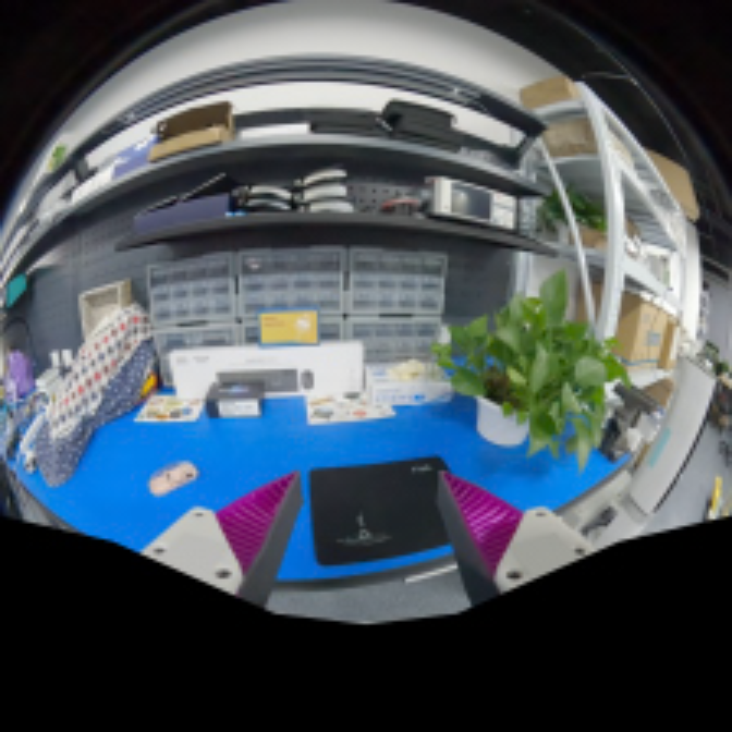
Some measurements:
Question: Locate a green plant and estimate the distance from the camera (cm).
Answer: (x=540, y=354), 39.2 cm

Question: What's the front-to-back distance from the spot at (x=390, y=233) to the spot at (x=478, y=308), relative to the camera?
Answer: 16.2 cm.

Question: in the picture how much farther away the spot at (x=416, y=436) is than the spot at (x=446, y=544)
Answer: 26.6 cm.

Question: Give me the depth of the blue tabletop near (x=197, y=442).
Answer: 53.6 cm.

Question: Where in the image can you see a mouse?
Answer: (x=174, y=478)

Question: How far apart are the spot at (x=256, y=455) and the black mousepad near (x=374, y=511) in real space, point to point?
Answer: 26.3 cm.

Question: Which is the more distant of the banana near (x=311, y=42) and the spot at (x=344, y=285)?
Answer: I can't find the banana in this picture.

